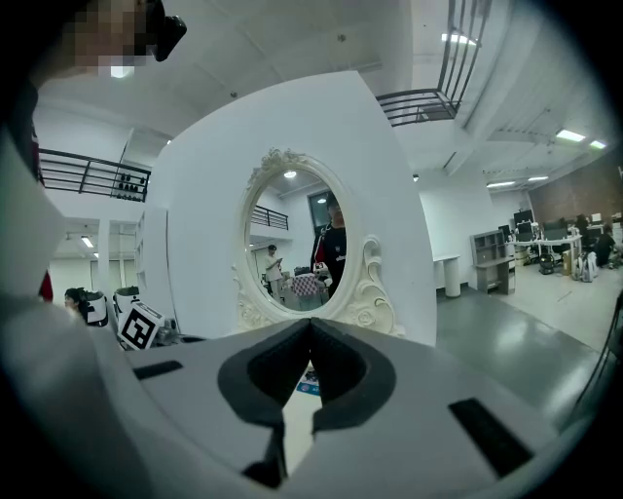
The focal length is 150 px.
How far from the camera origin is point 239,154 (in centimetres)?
64.5

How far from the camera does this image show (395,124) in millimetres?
1664

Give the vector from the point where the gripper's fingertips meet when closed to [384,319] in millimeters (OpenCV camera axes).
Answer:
(220, 158, 279)

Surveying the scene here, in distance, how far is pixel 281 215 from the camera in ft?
1.88

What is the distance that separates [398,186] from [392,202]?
0.190 ft

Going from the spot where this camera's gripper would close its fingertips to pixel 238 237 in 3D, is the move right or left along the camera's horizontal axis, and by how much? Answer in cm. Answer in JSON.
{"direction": "left", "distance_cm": 33.9}

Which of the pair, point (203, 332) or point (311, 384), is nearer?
point (311, 384)

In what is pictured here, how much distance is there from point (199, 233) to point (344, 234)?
851mm

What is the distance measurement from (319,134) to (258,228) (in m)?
0.47

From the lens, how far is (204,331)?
0.78m

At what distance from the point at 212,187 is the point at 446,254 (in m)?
3.67

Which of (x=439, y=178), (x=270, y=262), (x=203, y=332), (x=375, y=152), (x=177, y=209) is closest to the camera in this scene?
(x=375, y=152)

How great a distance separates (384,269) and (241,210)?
0.62m

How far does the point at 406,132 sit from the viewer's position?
157.7 cm

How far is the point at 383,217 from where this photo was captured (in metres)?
0.42

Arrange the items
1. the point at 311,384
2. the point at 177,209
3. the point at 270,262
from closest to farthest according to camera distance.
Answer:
the point at 311,384
the point at 270,262
the point at 177,209

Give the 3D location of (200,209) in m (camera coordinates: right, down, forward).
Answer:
(-0.699, -0.242, 0.771)

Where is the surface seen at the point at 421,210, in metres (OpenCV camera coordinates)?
(0.339, -0.118, 0.389)

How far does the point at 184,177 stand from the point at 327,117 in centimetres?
126.4

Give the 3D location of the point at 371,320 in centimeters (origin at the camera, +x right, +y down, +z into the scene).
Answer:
(17.3, 21.2, 38.8)

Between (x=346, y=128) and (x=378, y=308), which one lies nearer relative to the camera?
(x=378, y=308)

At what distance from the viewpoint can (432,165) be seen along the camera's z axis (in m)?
2.22

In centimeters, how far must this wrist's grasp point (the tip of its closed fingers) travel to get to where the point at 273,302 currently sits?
52.8

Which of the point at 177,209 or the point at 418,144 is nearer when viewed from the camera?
the point at 177,209

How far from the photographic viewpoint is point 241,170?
0.63 metres

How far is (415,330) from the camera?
0.38 meters

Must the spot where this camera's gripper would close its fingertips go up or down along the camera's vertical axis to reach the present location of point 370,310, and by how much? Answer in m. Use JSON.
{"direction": "down", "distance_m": 0.133}
